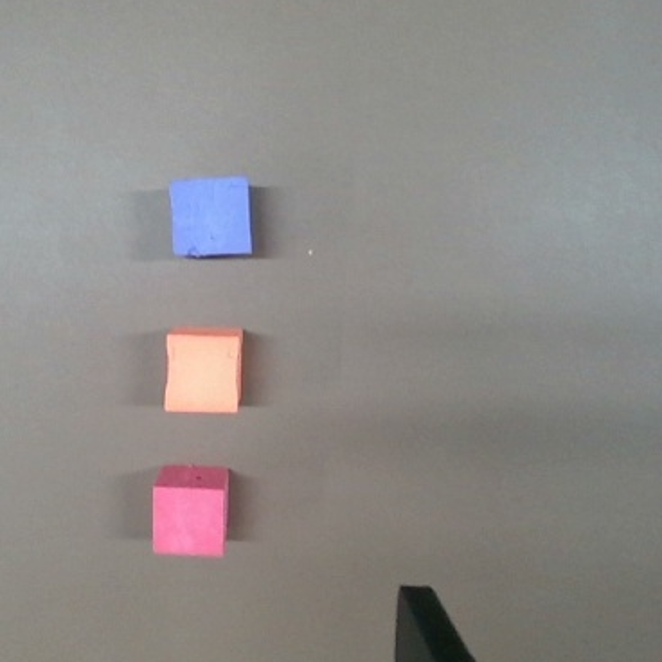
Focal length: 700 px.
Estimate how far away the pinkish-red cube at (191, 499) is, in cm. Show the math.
Real span ≈ 7.6 cm
Edges: (191, 466), (191, 554)
Span in the image = 554 − 466 = 88 px
Distance from the camera = focal length × real span ÷ span in the image = 700 × 7.6 ÷ 88 = 60.5 cm
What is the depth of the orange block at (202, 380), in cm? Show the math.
Real span ≈ 6.7 cm
Edges: (201, 410), (205, 328)
Span in the image = √((205 − 201)² + (410 − 328)²) = 82 px
Distance from the camera = focal length × real span ÷ span in the image = 700 × 6.7 ÷ 82 = 57.2 cm
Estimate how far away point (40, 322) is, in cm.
62.0
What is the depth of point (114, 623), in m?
0.659
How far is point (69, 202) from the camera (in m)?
0.604
